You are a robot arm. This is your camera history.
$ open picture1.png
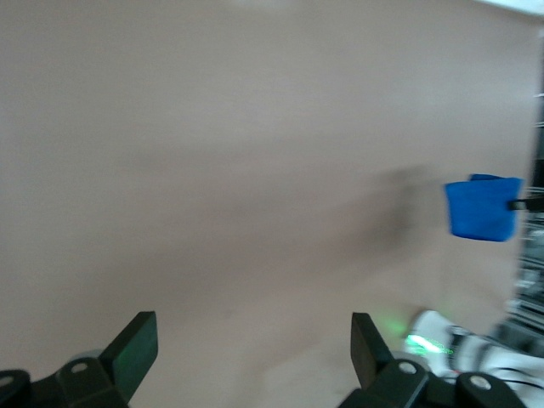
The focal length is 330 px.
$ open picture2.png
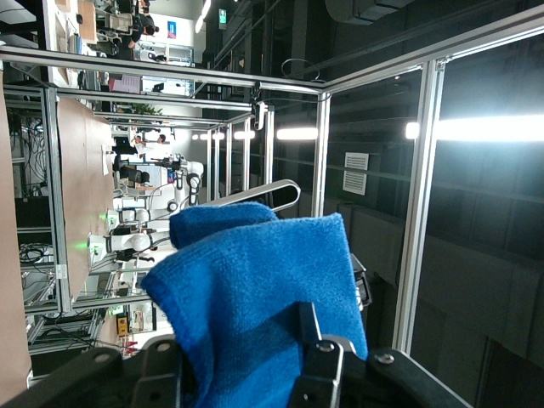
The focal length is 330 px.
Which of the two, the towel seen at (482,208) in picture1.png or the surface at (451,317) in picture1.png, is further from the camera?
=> The surface at (451,317) in picture1.png
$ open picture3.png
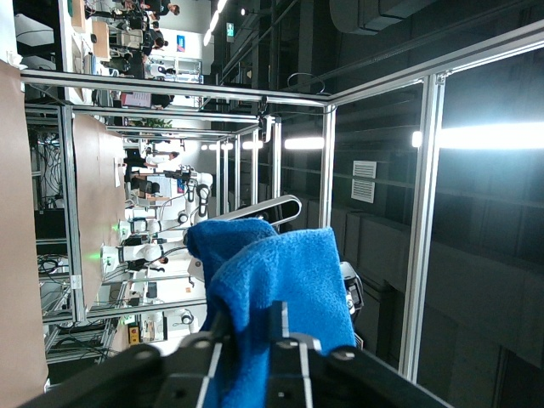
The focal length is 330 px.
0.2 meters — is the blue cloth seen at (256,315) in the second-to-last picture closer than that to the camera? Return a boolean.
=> True
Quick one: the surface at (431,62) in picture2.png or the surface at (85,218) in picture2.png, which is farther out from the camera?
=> The surface at (85,218) in picture2.png
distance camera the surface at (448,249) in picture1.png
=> 1.085 meters
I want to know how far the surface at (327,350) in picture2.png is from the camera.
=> 0.112 meters
